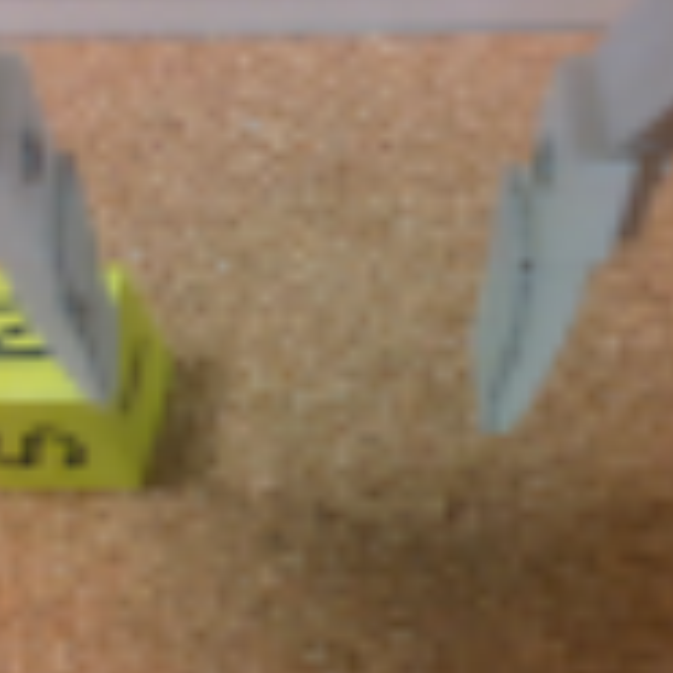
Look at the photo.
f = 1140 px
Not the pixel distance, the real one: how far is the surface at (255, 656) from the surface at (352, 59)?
about 17.0cm

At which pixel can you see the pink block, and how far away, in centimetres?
not in this picture

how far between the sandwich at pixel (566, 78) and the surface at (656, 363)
no sandwich visible

